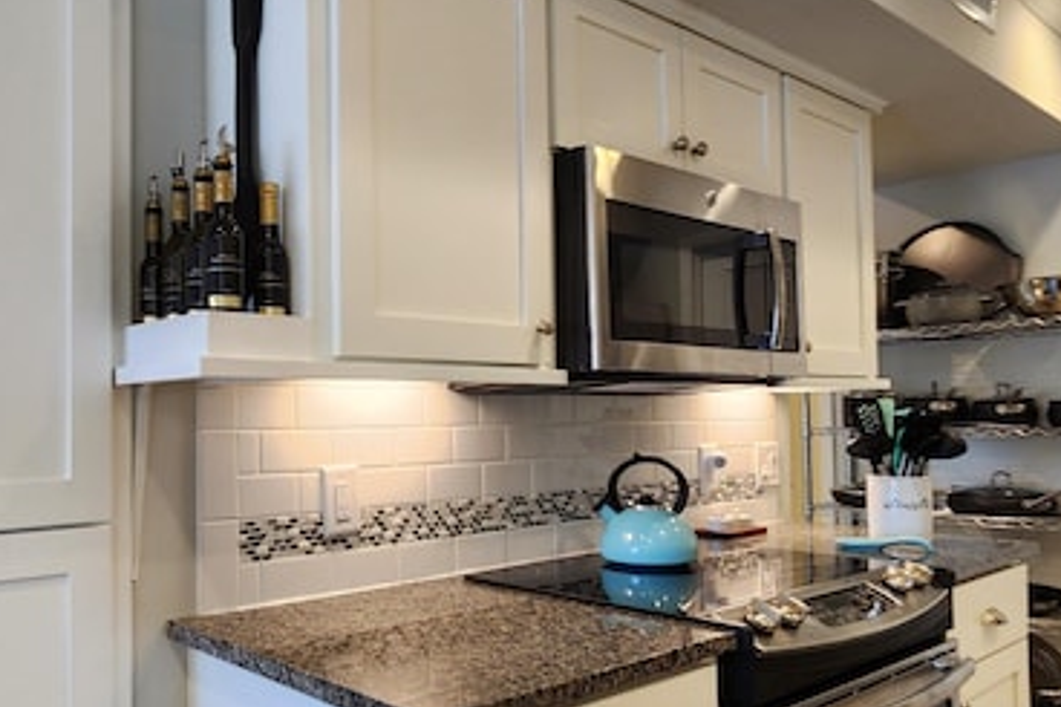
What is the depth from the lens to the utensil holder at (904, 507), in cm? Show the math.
Opposite edges: (865, 507), (935, 508)
Physical size parallel to the image plane ≈ 17.5 cm
Apparent size = √((935 − 865)² + (508 − 507)²) = 70 px
Focal length ≈ 920 px
Depth = focal length × physical size ÷ apparent size = 920 × 17.5 ÷ 70 = 230.0 cm
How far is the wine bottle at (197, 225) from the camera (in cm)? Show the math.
Opposite edges: (205, 154), (192, 310)
Physical size parallel to the image plane ≈ 23.3 cm
Apparent size = √((205 − 192)² + (310 − 154)²) = 157 px
Depth = focal length × physical size ÷ apparent size = 920 × 23.3 ÷ 157 = 136.5 cm
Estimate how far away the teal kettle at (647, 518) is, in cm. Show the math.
Opposite edges: (647, 454), (647, 571)
Physical size parallel to the image plane ≈ 24.4 cm
Apparent size = 571 − 454 = 117 px
Depth = focal length × physical size ÷ apparent size = 920 × 24.4 ÷ 117 = 191.9 cm
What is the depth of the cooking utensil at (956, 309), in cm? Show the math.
Opposite edges: (904, 311), (995, 302)
Physical size parallel to the image plane ≈ 30.0 cm
Apparent size = √((995 − 904)² + (311 − 302)²) = 91 px
Depth = focal length × physical size ÷ apparent size = 920 × 30.0 ÷ 91 = 303.3 cm
